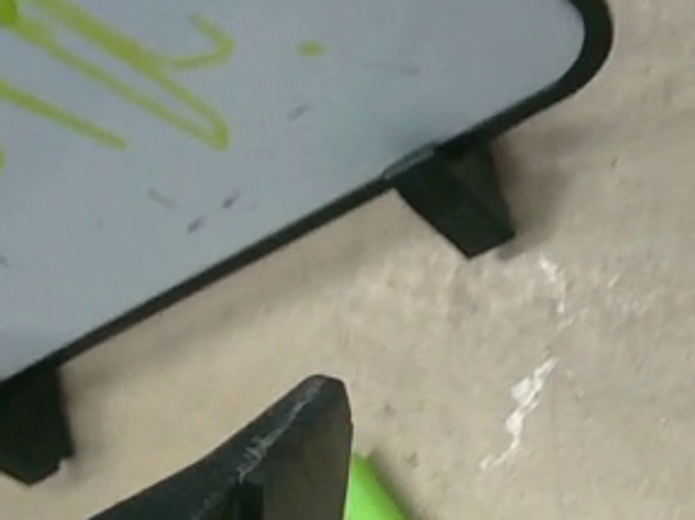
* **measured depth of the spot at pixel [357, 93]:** 0.204 m
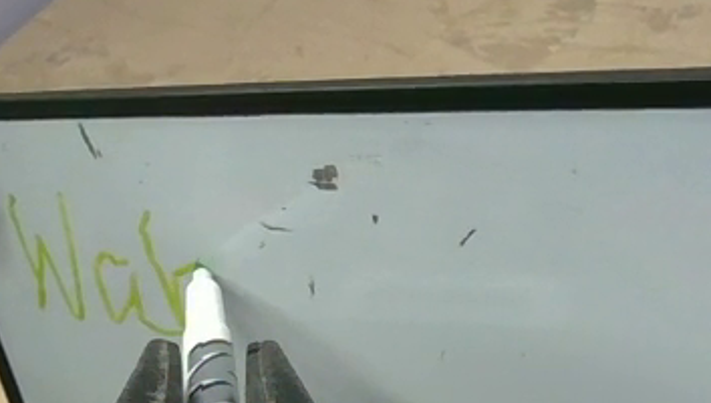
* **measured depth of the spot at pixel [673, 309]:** 0.161 m
